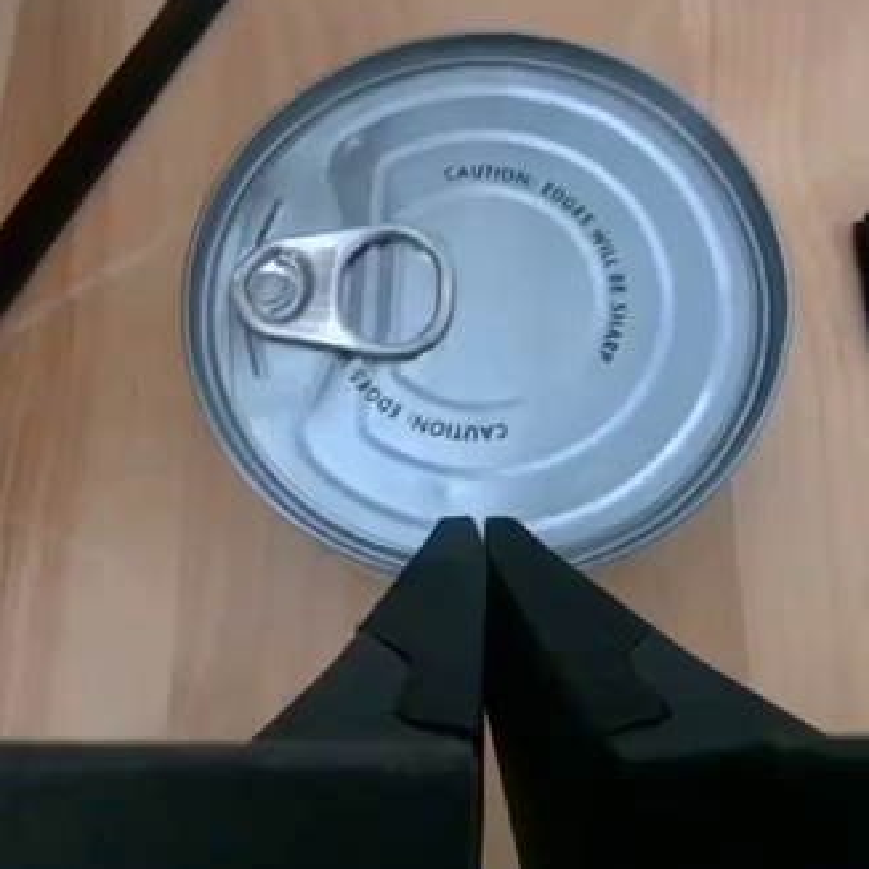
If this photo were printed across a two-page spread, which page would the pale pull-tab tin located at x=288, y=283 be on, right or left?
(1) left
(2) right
1
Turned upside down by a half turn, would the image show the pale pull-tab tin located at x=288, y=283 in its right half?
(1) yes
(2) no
1
